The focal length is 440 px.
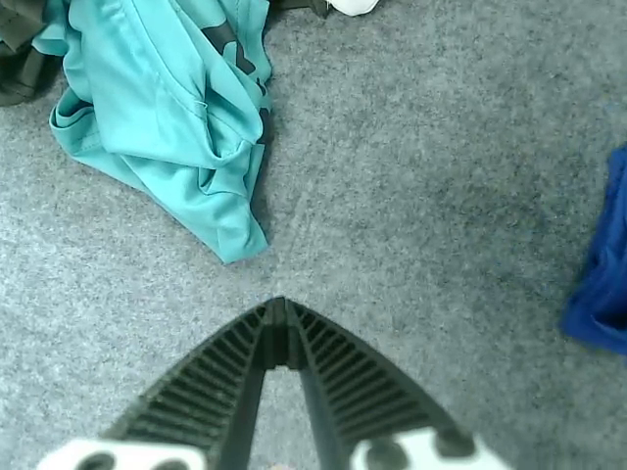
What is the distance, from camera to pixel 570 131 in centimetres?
26.5

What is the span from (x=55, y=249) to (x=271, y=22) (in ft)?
0.637

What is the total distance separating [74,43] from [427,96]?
204mm

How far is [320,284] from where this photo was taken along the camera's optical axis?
27.1 centimetres

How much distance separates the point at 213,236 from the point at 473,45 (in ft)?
0.631

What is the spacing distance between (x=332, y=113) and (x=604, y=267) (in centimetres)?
17.7

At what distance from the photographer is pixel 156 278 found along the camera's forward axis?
10.81 inches

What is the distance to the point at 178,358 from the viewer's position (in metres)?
0.274

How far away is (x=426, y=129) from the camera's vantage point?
268mm

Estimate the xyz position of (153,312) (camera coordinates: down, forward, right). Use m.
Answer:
(0.048, 0.275, -0.098)

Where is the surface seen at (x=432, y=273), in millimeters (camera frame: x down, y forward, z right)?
(23, 268, 73)

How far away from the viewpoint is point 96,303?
0.276 m

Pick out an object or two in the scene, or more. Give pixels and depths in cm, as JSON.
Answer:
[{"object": "crumpled teal shirt", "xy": [162, 109], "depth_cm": 23.5}]

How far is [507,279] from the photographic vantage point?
0.267 m

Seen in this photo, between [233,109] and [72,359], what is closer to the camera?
[233,109]

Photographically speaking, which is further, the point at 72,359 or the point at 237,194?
the point at 72,359

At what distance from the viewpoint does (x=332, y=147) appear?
26.9 cm
